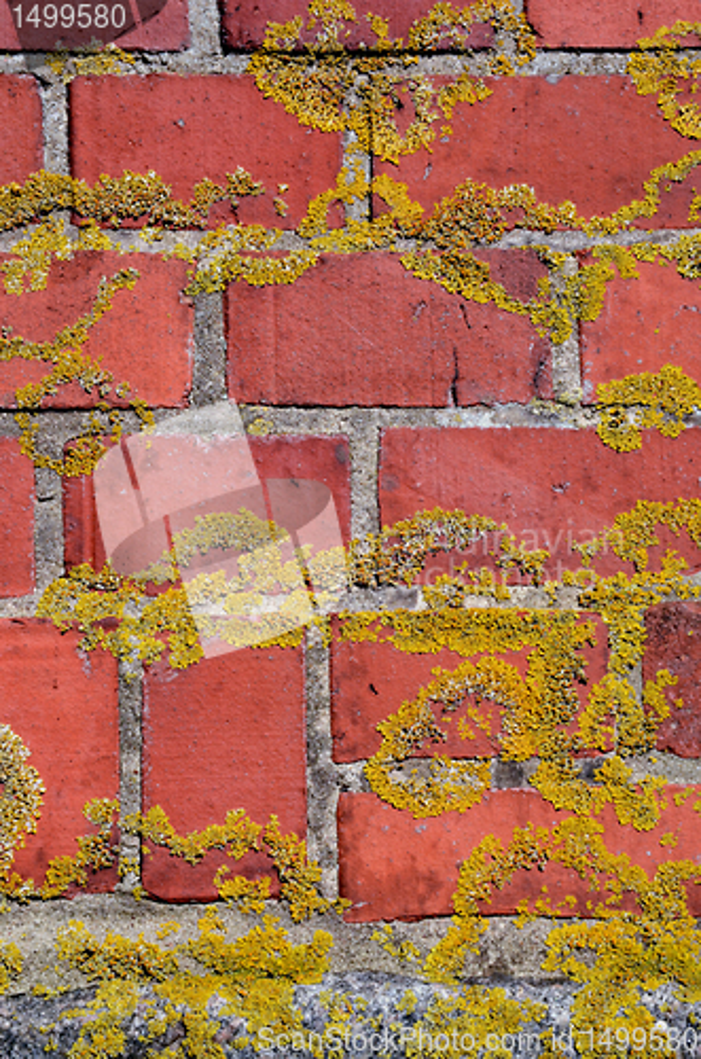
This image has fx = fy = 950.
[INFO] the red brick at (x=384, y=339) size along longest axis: 0.210 m.
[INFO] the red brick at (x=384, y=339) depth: 0.637 m.
